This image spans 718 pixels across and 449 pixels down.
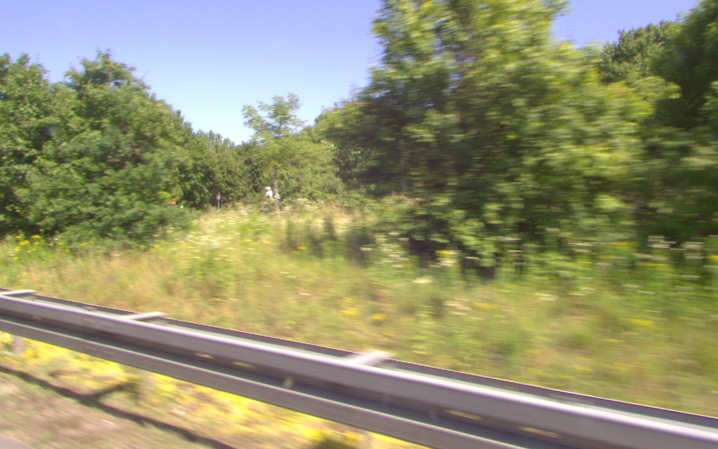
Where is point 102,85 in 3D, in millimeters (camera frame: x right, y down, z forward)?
(-6355, -3336, 12298)

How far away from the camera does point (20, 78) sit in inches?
501

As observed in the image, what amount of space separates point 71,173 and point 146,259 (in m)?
3.77

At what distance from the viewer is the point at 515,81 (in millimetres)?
6338

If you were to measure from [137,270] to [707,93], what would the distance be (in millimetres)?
21402

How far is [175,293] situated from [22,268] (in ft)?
12.6

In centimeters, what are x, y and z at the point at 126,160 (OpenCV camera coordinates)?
(-562, -149, 1202)

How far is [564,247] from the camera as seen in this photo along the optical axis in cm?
642

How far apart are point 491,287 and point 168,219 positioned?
26.0ft

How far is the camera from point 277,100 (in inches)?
731

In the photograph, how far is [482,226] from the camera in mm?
6586

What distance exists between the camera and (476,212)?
6751mm

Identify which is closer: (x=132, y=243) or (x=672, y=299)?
(x=672, y=299)

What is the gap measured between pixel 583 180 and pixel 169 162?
9248 millimetres

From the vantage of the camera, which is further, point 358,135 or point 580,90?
point 358,135

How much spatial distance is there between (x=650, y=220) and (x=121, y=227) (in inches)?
385

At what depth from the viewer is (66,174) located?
1153 centimetres

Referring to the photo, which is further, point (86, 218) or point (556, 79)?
point (86, 218)

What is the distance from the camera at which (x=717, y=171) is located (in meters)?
5.16

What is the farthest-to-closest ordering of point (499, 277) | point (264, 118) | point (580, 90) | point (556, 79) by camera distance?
point (264, 118) > point (580, 90) > point (499, 277) > point (556, 79)

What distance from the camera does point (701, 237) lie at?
19.1ft

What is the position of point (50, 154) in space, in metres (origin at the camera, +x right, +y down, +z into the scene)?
(-7.60, -1.65, 12.27)

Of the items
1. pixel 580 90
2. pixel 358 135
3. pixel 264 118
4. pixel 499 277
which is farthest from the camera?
pixel 264 118
